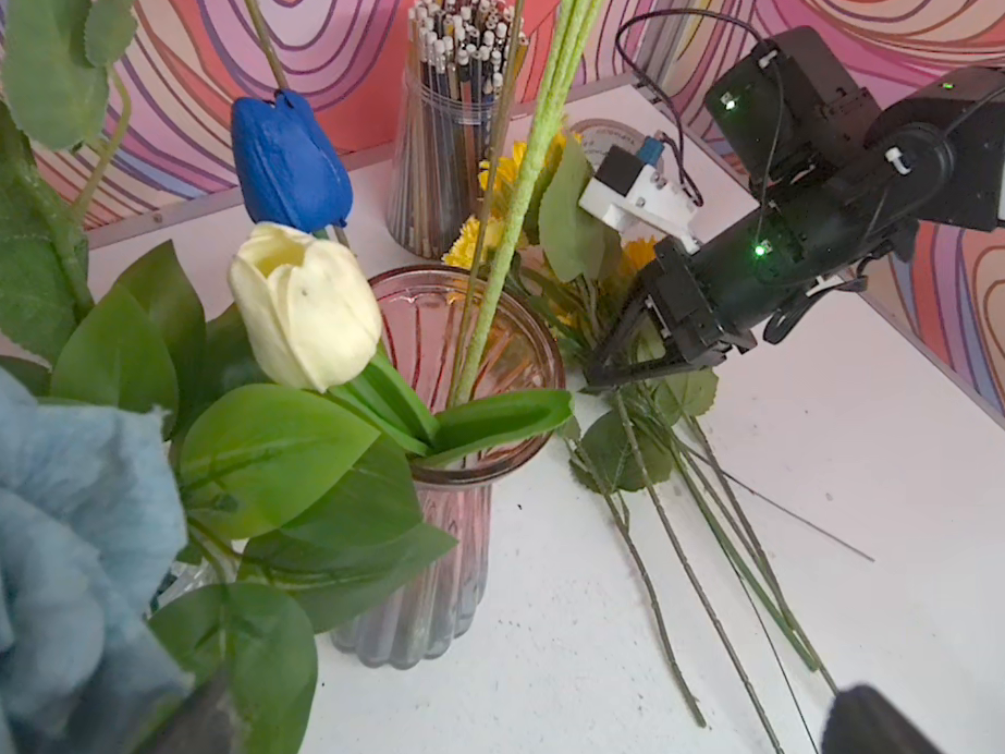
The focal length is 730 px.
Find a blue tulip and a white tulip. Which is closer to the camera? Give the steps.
Blue tulip: pixel (294, 178), depth: about 22.1 cm
White tulip: pixel (301, 291), depth: about 17.2 cm
Compare the depths: 17.2 < 22.1
Closer: white tulip
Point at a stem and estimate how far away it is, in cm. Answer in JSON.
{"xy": [664, 523], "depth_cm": 50.9}
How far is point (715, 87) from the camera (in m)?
0.420
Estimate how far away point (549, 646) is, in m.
0.445
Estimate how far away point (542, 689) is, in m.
0.429
